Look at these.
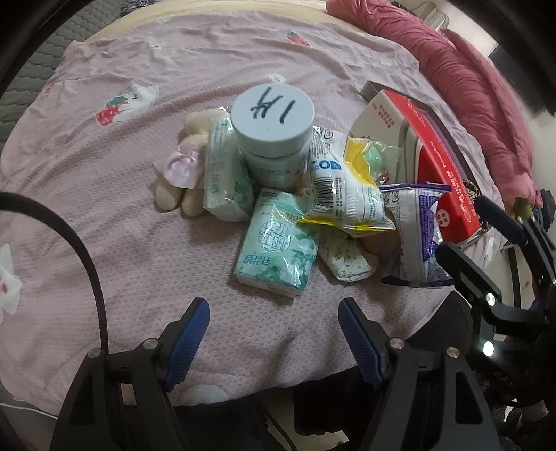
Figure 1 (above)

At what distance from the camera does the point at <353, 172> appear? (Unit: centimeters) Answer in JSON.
{"result_cm": 15.3}

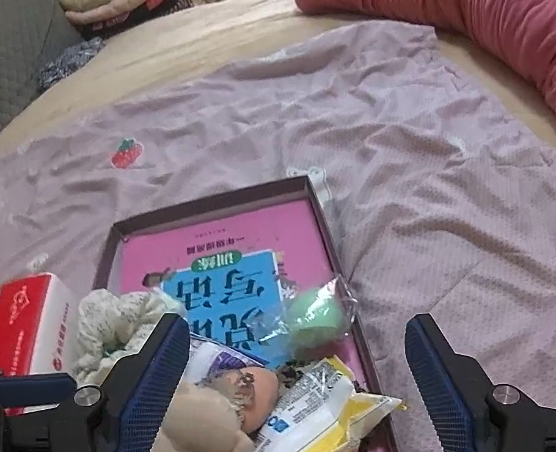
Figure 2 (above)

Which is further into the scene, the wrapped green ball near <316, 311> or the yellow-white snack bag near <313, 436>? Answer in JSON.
{"result": "wrapped green ball"}

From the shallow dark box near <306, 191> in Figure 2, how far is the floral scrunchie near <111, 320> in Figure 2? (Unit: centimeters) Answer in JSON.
{"result_cm": 23.8}

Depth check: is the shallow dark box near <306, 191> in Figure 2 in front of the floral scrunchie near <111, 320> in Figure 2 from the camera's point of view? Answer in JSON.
{"result": false}

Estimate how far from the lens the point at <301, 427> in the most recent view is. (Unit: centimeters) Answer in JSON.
{"result_cm": 20.0}

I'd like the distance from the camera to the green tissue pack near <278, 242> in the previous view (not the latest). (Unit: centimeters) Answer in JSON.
{"result_cm": 15.3}

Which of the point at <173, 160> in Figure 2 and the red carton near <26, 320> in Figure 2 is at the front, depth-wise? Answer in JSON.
{"result": "red carton near <26, 320> in Figure 2"}

